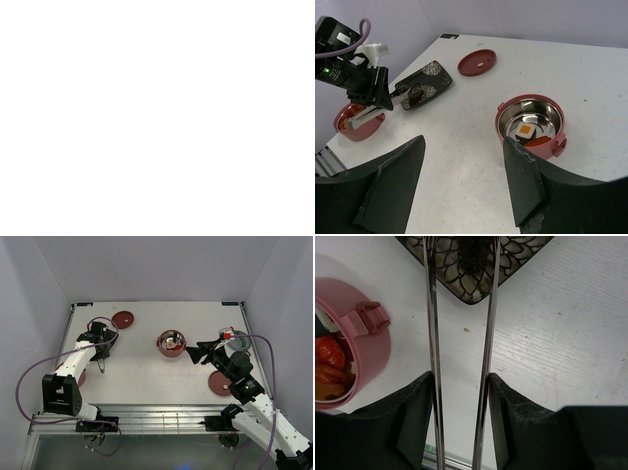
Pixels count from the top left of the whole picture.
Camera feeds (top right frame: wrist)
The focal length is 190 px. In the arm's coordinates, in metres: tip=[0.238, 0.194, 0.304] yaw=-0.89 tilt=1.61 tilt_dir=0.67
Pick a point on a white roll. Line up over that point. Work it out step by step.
White roll: at (526, 129)
Going straight down, the gripper lands at: (516, 226)
Error right in the image ≈ 0.054 m
Error up in the image ≈ 0.188 m
Image right, in the arm's axes = (cos(yaw), sin(yaw)) = (cos(-0.89), sin(-0.89)) = (0.629, -0.777)
Image up, in the arm's axes = (-sin(yaw), cos(yaw)) = (0.777, 0.629)
Move = error right · image right + error up · image up = 0.054 · (0.629, -0.777) + 0.188 · (0.777, 0.629) = (0.180, 0.076) m
Goal = tip + move = (0.238, 0.194) + (0.180, 0.076) = (0.418, 0.270) m
Length of the move = √(0.180² + 0.076²) = 0.195 m
Lined up to begin with (within 0.02 m)? 0.195 ≥ 0.02, so no
